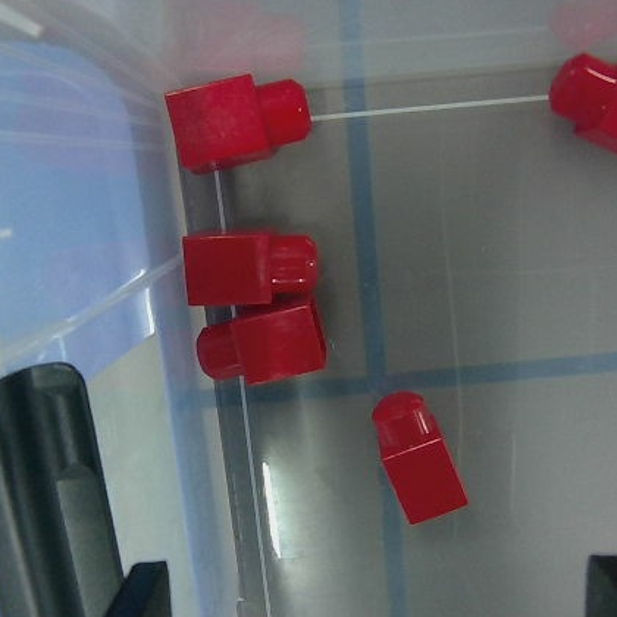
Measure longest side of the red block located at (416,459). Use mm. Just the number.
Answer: 61
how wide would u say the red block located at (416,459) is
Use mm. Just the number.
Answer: 29
